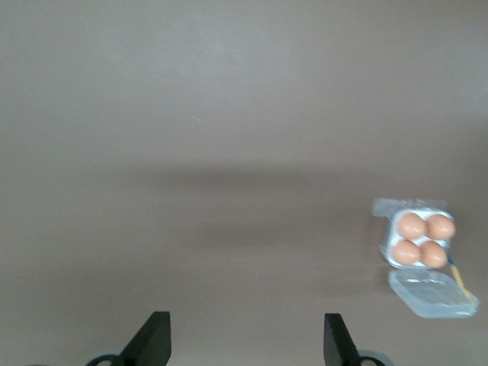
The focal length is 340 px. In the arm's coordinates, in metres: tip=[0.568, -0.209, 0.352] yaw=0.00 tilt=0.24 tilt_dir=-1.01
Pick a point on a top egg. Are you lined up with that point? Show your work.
Top egg: pixel (411, 228)
Where the gripper would land: (229, 171)
Offset right in the image ≈ 0.274 m
Offset up in the image ≈ -0.092 m
Image right, in the arm's axes = (cos(yaw), sin(yaw)) = (cos(0.00), sin(0.00)) = (1.000, 0.000)
Image up, in the arm's axes = (-sin(yaw), cos(yaw)) = (0.000, 1.000)
Move = offset right × image right + offset up × image up = 0.274 × (1.000, 0.000) + (-0.092) × (0.000, 1.000) = (0.274, -0.092) m
Goal = tip + move = (0.568, -0.209) + (0.274, -0.092) = (0.842, -0.301) m
Length of the move = √(0.274² + (-0.092)²) = 0.289 m
Lined up (within 0.02 m)? 0.289 ≥ 0.02, so no
